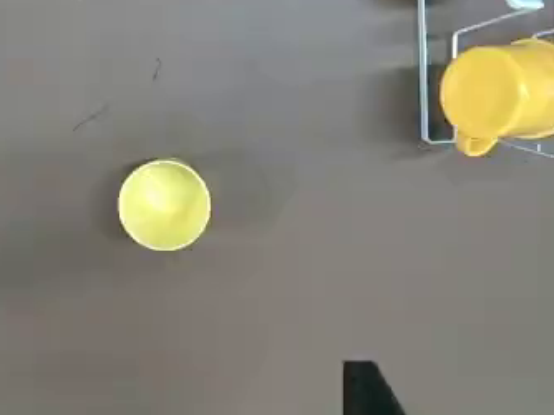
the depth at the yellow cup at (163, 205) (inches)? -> roughly 23.2 in
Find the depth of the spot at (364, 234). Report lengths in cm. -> roughly 63.8 cm
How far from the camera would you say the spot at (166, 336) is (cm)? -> roughly 64.0 cm
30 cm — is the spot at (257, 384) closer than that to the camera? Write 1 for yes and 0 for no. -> 0
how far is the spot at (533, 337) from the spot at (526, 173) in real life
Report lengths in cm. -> roughly 16.6 cm
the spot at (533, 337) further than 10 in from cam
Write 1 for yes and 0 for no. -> 1
